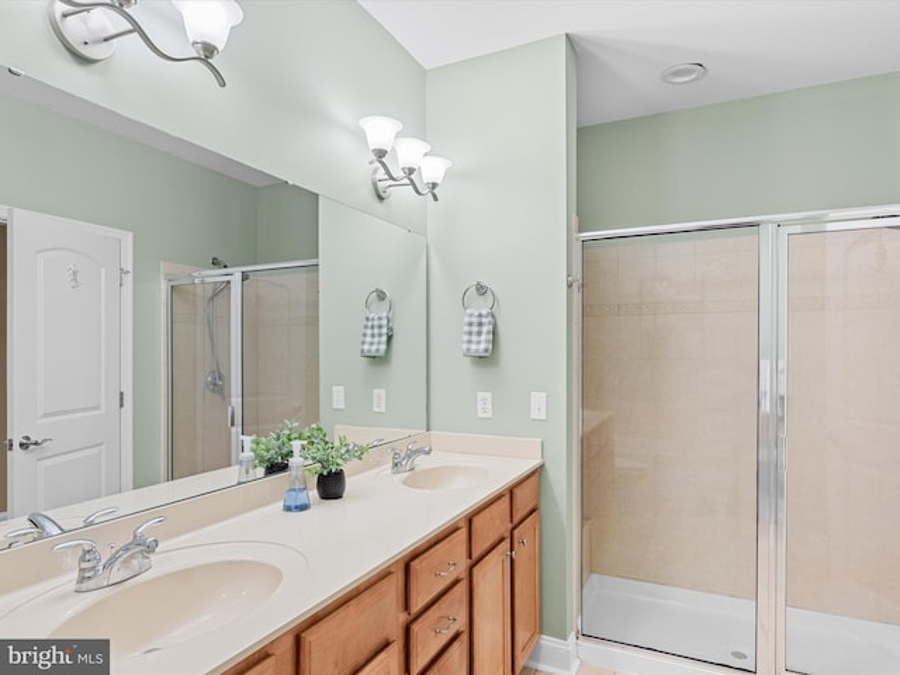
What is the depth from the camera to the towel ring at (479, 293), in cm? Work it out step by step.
Opposite edges: (461, 296), (496, 296)
Physical size across the view ≈ 15.6 cm
Size in pixels = 496 - 461 = 35 px
Focal length ≈ 550 px
Distance from the camera = focal length · physical size / size in pixels = 550 · 15.6 / 35 = 245.1 cm
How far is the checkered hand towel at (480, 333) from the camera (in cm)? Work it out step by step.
Opposite edges: (479, 309), (479, 358)
Physical size across the view ≈ 21.2 cm
Size in pixels = 358 - 309 = 49 px
Distance from the camera = focal length · physical size / size in pixels = 550 · 21.2 / 49 = 238.0 cm
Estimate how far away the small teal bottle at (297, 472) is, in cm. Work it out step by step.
Opposite edges: (297, 440), (296, 512)
Physical size across the view ≈ 21.5 cm
Size in pixels = √((297 - 296)² + (512 - 440)²) = 72 px
Distance from the camera = focal length · physical size / size in pixels = 550 · 21.5 / 72 = 164.2 cm
